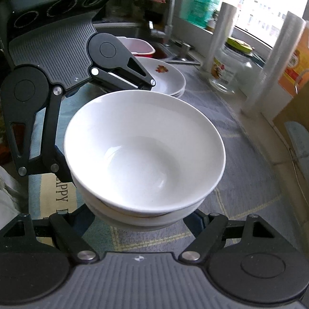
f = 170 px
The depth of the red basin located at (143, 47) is 60 cm.
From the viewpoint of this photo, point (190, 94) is 40 cm away.
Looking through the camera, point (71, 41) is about 12 cm away.
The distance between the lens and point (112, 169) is 14 cm.
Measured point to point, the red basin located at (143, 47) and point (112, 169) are 63 cm apart.
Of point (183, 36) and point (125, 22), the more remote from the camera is point (125, 22).
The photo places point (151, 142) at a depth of 16 cm.
